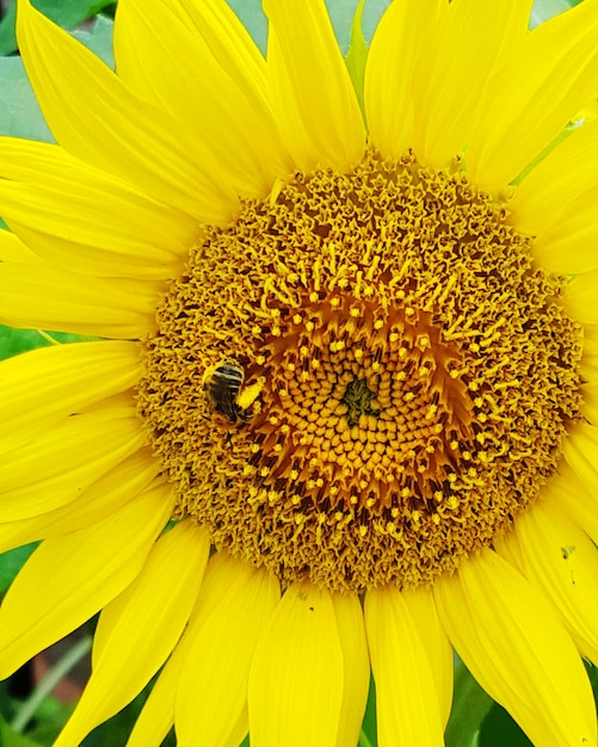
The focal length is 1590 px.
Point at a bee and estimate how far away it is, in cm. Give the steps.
Location: (230, 390)
Opposite edges: (215, 366), (247, 420)
Size in the image = sqrt((247 - 215)**2 + (420 - 366)**2) = 63 px
Actual size ~ 1.3 cm
Depth = focal length * actual size / size in the image = 1590 * 1.3 / 63 = 32.8 cm
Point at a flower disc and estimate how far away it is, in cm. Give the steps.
Location: (361, 376)
Opposite edges: (178, 512), (529, 254)
Size in the image = sqrt((529 - 178)**2 + (512 - 254)**2) = 436 px
Actual size ~ 9.1 cm
Depth = focal length * actual size / size in the image = 1590 * 9.1 / 436 = 33.2 cm
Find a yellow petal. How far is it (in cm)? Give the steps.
Location: (141, 629)
Opposite edges: (67, 746), (198, 529)
Size in the image = sqrt((198 - 67)**2 + (746 - 529)**2) = 253 px
Actual size ~ 5.5 cm
Depth = focal length * actual size / size in the image = 1590 * 5.5 / 253 = 34.6 cm
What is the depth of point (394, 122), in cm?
31.9
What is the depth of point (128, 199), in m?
0.33
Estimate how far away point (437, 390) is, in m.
0.33
